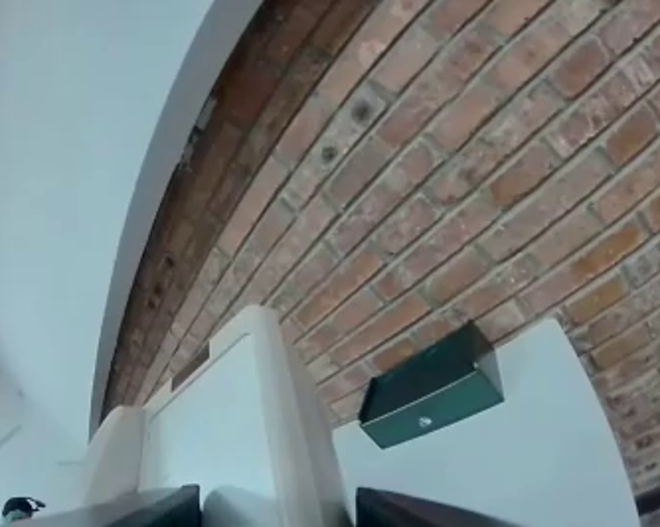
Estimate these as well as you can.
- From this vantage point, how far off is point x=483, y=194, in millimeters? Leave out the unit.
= 430
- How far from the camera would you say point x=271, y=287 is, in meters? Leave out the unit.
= 0.589
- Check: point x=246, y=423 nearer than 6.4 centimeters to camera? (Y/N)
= N.
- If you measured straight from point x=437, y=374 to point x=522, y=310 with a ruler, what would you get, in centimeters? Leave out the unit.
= 17.5
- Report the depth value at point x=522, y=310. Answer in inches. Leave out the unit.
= 18.0
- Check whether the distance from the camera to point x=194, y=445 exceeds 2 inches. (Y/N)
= Y.
